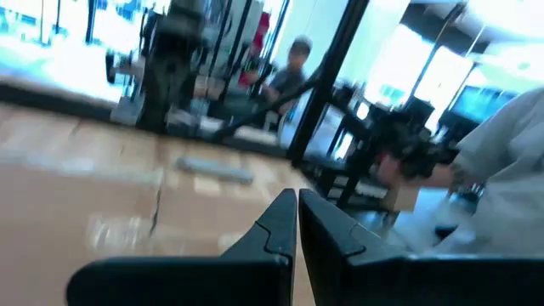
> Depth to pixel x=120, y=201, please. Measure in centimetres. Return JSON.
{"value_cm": 38.6}
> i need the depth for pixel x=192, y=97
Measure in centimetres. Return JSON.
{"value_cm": 48.1}
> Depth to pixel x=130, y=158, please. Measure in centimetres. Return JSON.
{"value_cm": 49.4}
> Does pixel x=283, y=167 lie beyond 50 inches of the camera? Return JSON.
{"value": false}
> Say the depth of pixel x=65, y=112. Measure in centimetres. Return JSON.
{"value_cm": 55.2}
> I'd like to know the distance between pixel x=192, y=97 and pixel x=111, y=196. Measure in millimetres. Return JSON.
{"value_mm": 205}
